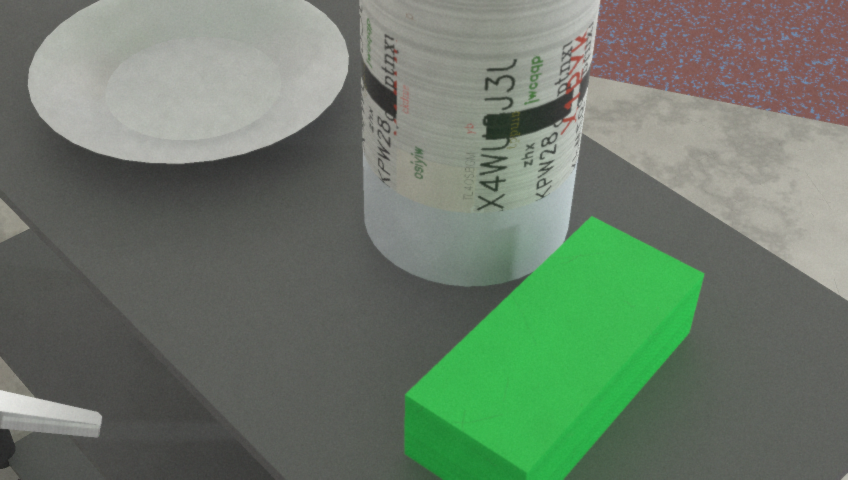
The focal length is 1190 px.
Between the plate at x=187, y=76 and point x=224, y=304, which is at greater depth?
the plate at x=187, y=76

The block at x=552, y=361 or point x=273, y=24: which one is farther away from the camera?
point x=273, y=24

If I'm looking through this camera, how far away is point x=491, y=285?
roughly 0.481 m

how about point x=270, y=247, is it farther than 0.6 m from the camera
nope

